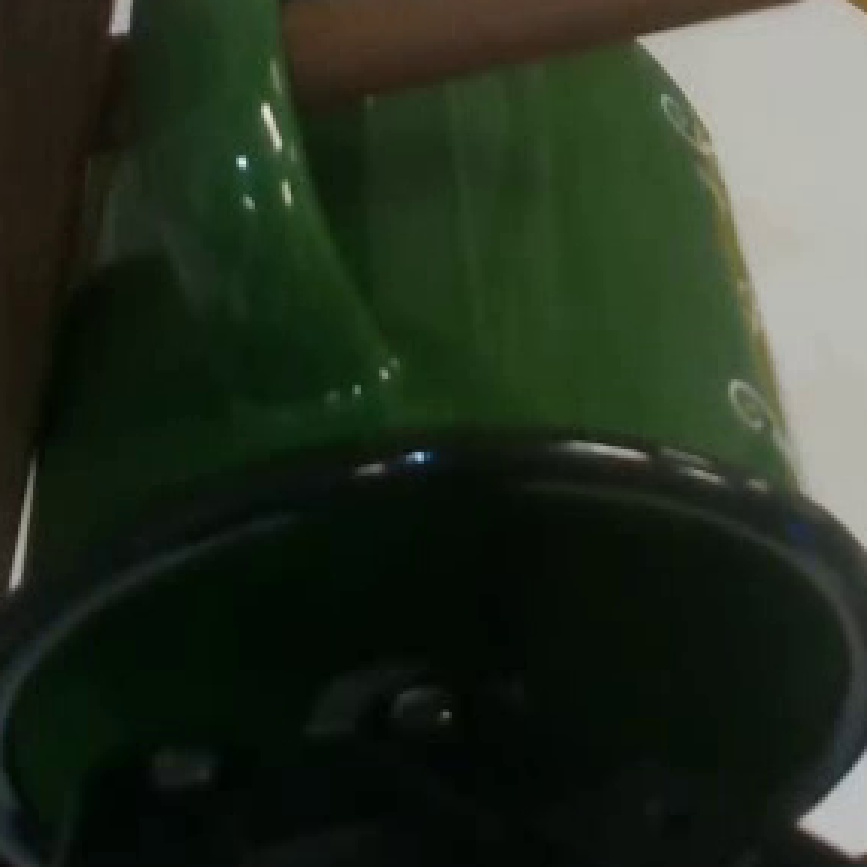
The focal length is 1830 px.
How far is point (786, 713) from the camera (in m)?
0.18
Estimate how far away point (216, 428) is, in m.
0.15
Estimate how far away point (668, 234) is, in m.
0.18
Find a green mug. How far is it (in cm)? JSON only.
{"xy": [416, 416], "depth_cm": 15.1}
